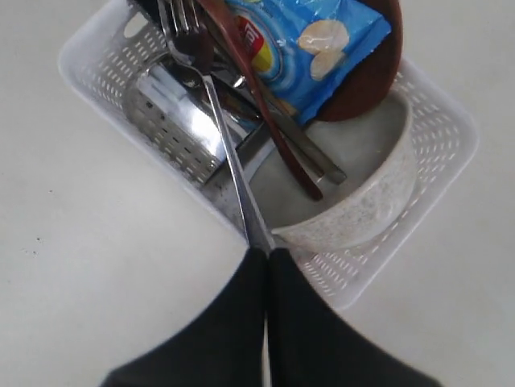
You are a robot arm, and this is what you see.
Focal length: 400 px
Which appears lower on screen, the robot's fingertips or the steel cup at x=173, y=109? the robot's fingertips
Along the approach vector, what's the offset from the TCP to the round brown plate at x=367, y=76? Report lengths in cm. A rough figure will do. 14 cm
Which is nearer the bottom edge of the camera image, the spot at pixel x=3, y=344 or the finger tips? the spot at pixel x=3, y=344
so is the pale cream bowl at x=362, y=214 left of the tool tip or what no
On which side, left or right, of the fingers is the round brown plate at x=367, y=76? right
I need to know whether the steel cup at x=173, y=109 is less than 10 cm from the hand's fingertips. no
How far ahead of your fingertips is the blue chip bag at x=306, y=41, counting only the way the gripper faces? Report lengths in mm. 126 mm
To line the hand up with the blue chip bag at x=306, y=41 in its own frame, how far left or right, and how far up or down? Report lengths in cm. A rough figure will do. right: 3 cm, then up: 7 cm
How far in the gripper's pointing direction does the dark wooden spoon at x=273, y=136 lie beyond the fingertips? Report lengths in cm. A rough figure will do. 16 cm
